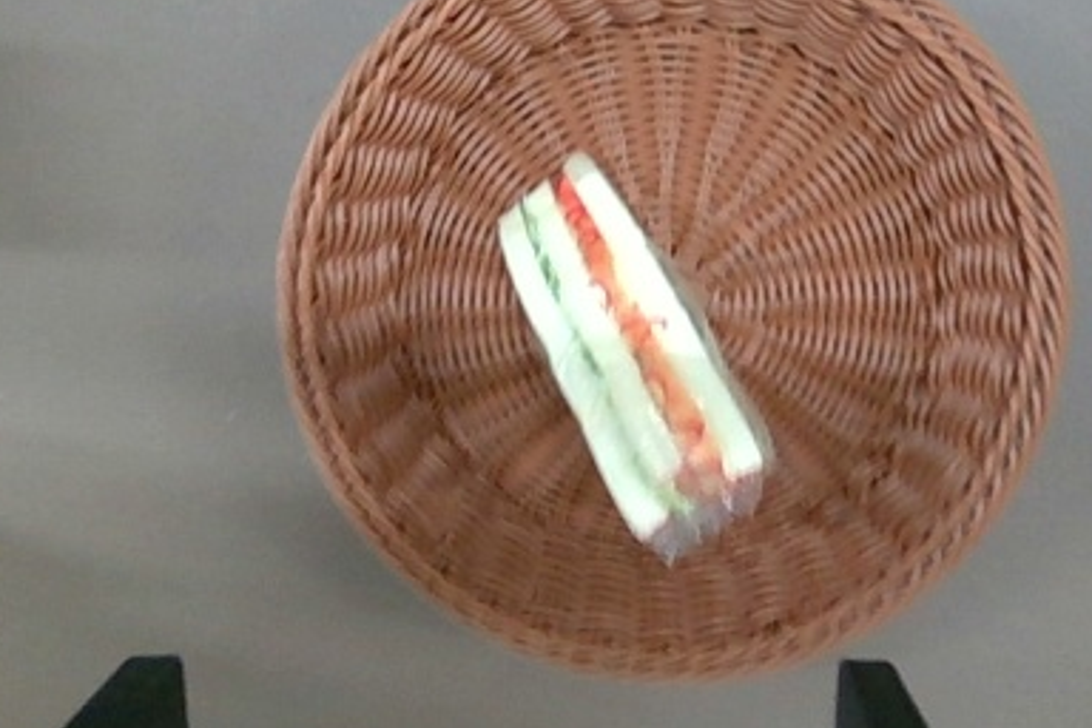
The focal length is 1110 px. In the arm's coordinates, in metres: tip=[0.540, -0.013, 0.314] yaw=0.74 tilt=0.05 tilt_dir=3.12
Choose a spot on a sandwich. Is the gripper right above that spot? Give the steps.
Sandwich: at (629, 354)
Going straight down, the gripper lands at: (584, 394)
Offset right in the image ~ 0.015 m
Offset up in the image ~ 0.013 m
Image right, in the arm's axes = (cos(yaw), sin(yaw)) = (cos(0.74), sin(0.74)) = (0.738, 0.674)
Image up, in the arm's axes = (-sin(yaw), cos(yaw)) = (-0.674, 0.738)
Move = offset right * image right + offset up * image up = 0.015 * (0.738, 0.674) + 0.013 * (-0.674, 0.738) = (0.002, 0.020) m
Goal = tip + move = (0.540, -0.013) + (0.002, 0.020) = (0.542, 0.007) m
Length of the move = sqrt(0.002**2 + 0.020**2) = 0.02010 m
Lined up (within 0.02 m)? 0.02010 >= 0.02, so no
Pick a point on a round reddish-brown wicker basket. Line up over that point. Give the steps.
Round reddish-brown wicker basket: at (880, 137)
Going straight down, the gripper lands at: (584, 394)
Offset right in the image ~ 0.116 m
Offset up in the image ~ 0.088 m
Image right, in the arm's axes = (cos(yaw), sin(yaw)) = (cos(0.74), sin(0.74)) = (0.738, 0.674)
Image up, in the arm's axes = (-sin(yaw), cos(yaw)) = (-0.674, 0.738)
Move = offset right * image right + offset up * image up = 0.116 * (0.738, 0.674) + 0.088 * (-0.674, 0.738) = (0.026, 0.143) m
Goal = tip + move = (0.540, -0.013) + (0.026, 0.143) = (0.566, 0.130) m
Length of the move = sqrt(0.026**2 + 0.143**2) = 0.145 m
Lined up already (within 0.02 m)? 0.145 >= 0.02, so no
